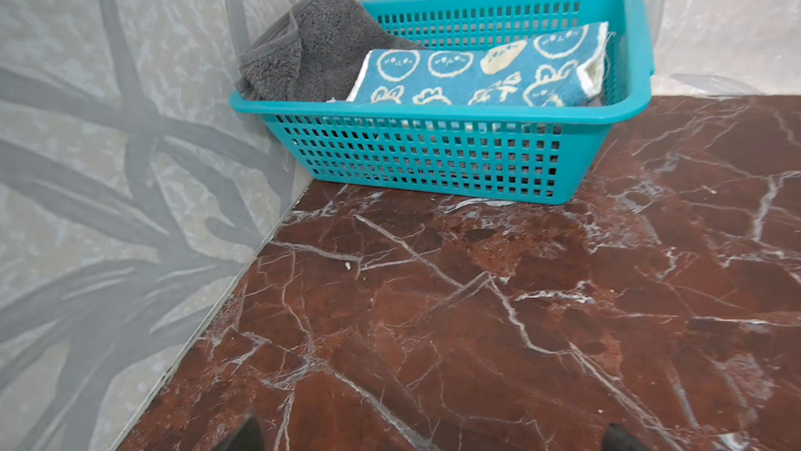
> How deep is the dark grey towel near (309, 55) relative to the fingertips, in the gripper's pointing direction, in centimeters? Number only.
36.0
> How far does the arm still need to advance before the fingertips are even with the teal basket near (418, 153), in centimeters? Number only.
24.8
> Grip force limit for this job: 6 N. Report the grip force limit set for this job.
The grip force limit is 6 N.
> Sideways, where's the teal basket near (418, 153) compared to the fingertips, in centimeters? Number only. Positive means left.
0.5
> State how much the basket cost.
Can't tell from the photo.
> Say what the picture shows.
A teal plastic basket holding a dark grey towel and a blue and white patterned cloth sits on a reddish-brown marbled surface.
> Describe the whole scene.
A teal plastic basket with small square holes stands at the back of a glossy reddish-brown surface with white veins. Inside it are a dark grey towel and a blue cloth with white cartoon faces. On the left is a pale surface with a grey branch-like pattern, and dark tips show at the bottom edge.
